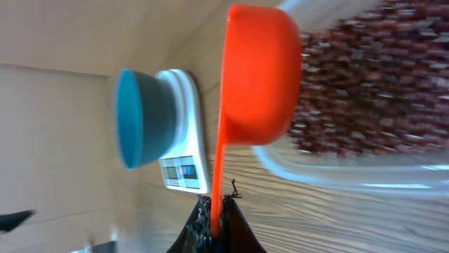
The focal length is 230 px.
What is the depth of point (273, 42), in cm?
8.5
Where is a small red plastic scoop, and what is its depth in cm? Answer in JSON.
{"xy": [261, 71], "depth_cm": 8.5}
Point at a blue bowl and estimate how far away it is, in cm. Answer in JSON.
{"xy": [145, 109], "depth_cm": 31.7}
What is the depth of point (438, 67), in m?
0.12
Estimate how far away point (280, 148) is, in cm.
17.5
